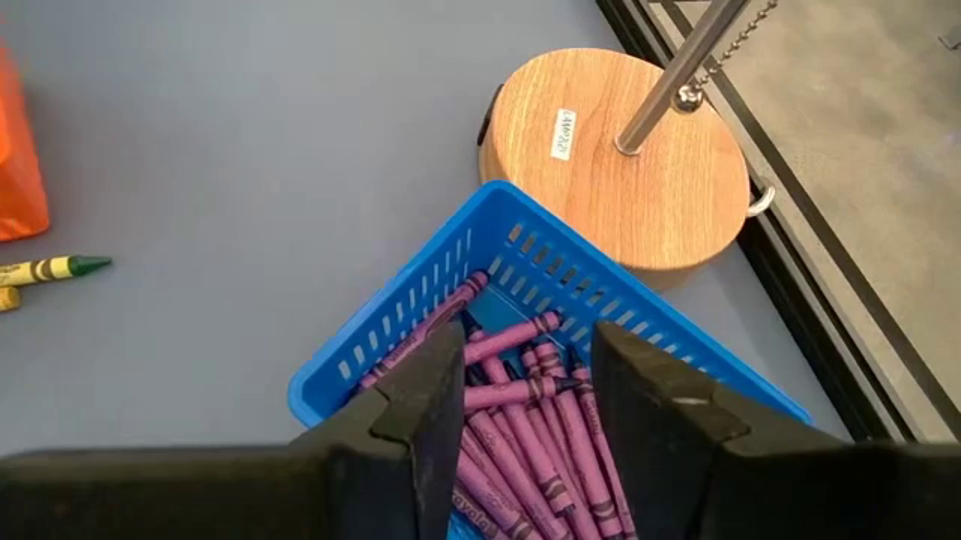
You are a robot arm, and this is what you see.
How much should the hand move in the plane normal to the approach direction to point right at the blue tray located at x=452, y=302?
left 2.2 cm, down 3.1 cm
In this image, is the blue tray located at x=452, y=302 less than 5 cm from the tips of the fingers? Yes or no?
no
